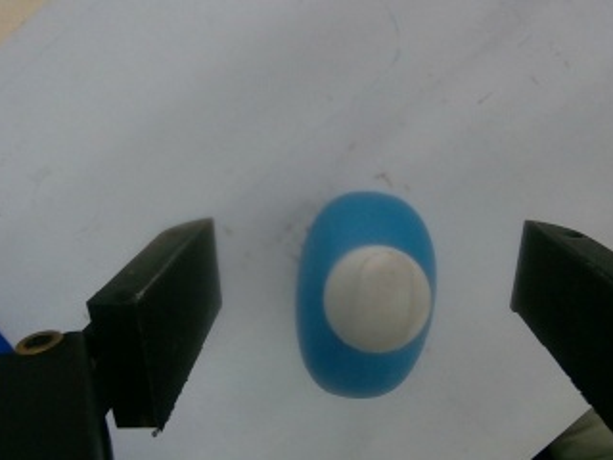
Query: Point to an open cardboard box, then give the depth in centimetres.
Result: I'd need a view that shows the open cardboard box, and this one doesn't.
